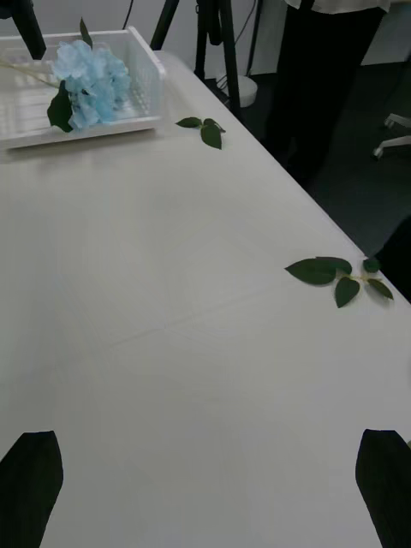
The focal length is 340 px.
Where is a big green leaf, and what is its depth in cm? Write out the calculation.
Pixel: (346, 289)
Opposite edges: (336, 289), (353, 297)
Apparent span = √((353 − 336)² + (297 − 289)²) = 19 px
Physical span ≈ 2.6 cm
Distance = focal length × physical span / apparent span = 340 × 2.6 / 19 = 46.5 cm
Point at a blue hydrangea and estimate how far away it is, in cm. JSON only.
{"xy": [94, 86], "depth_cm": 64.0}
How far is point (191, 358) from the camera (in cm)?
42.6
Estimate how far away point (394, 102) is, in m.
2.55
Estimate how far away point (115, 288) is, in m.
0.48
